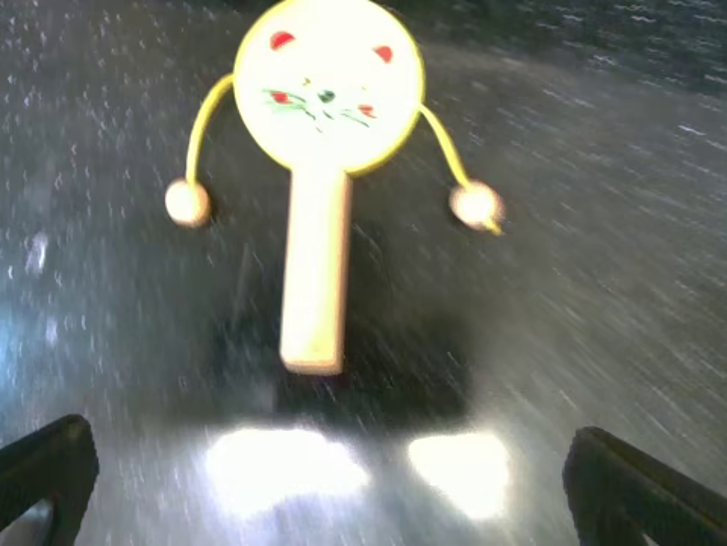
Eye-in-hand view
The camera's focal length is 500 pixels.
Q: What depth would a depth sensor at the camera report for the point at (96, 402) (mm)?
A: Roughly 135 millimetres
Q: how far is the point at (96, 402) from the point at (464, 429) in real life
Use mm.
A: Roughly 104 millimetres
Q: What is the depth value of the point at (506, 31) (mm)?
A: Roughly 138 millimetres
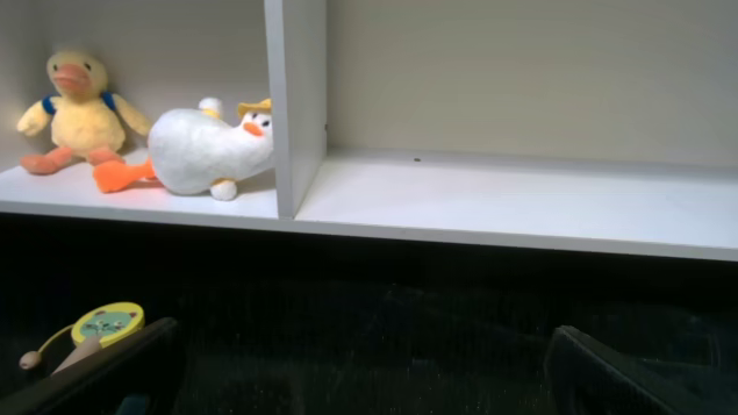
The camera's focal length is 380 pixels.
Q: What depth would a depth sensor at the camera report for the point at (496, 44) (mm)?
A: Roughly 394 millimetres
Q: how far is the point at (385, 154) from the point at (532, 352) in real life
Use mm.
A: Roughly 253 millimetres
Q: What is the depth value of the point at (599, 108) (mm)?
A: Roughly 413 millimetres
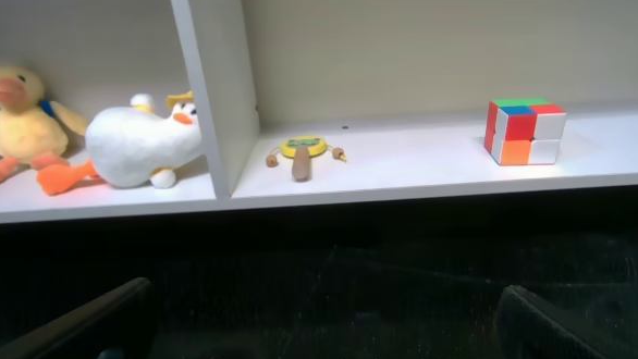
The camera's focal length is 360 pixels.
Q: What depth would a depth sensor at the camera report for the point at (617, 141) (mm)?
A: Roughly 338 millimetres
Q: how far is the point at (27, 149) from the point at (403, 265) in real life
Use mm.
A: Roughly 413 millimetres
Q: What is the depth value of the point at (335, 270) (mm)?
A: Roughly 345 millimetres
